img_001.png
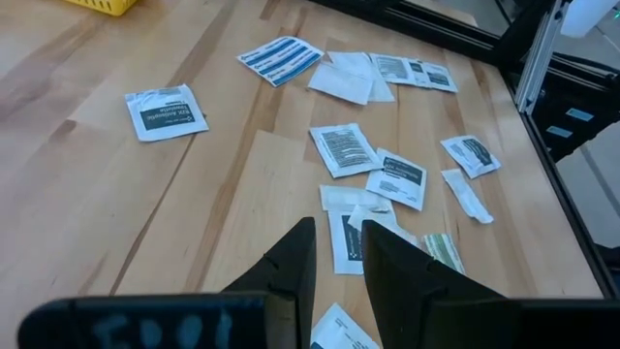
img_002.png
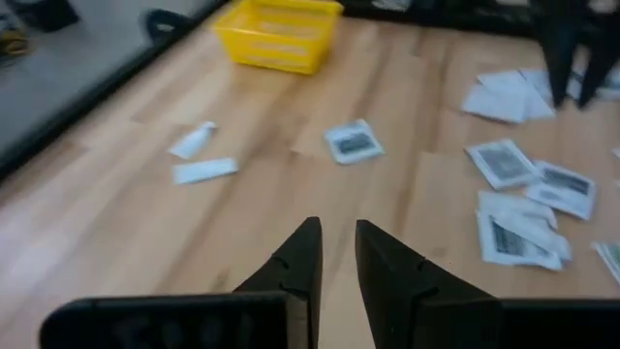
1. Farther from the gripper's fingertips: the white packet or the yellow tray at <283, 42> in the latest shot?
The yellow tray.
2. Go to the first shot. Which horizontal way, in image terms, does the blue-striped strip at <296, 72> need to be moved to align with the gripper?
Right.
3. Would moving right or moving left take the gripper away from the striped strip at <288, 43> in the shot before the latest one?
Right.
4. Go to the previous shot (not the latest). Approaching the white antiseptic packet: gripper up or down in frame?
Up.
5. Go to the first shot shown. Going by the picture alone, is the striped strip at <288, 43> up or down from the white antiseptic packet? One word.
Up.
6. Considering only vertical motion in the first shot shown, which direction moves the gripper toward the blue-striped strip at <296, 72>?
Up.
